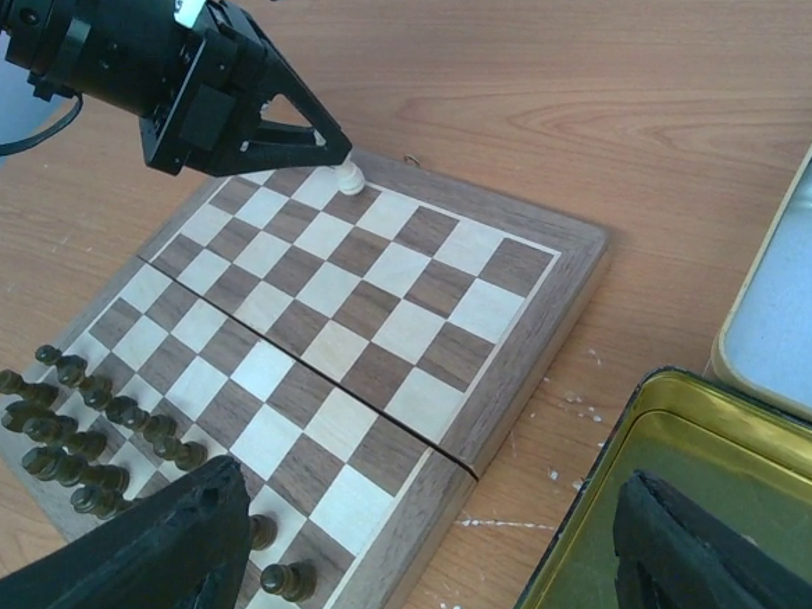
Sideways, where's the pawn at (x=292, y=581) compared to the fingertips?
left by 5.9 cm
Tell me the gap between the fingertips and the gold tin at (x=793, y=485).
roughly 20.4 cm
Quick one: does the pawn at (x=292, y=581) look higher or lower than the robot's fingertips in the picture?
lower
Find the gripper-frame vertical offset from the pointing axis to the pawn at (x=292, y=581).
down by 13.2 cm
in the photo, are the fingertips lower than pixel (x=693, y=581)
no
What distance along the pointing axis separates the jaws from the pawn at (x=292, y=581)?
roughly 7.3 cm
